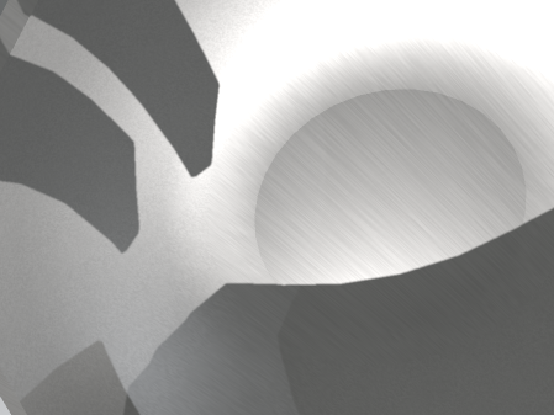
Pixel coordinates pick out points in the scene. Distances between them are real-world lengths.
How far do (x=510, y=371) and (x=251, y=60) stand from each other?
103 millimetres

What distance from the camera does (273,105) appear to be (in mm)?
106

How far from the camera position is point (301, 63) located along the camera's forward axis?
102mm

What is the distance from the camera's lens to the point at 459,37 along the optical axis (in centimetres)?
10.0

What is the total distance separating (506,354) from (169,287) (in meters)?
0.089

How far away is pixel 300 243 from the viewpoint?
4.78 inches

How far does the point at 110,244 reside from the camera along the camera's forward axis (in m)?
0.104

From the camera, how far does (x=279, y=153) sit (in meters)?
0.111

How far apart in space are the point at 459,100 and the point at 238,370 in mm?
85

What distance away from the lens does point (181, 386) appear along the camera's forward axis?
0.121 meters

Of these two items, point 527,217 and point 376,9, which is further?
point 527,217

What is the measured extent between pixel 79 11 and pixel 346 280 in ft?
0.284

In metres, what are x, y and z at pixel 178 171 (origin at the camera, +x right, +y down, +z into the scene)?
(-0.022, -0.008, 0.107)

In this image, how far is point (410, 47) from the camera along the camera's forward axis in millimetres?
101

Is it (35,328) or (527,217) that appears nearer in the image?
(35,328)

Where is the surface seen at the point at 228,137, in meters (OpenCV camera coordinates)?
(-0.011, -0.016, 0.109)
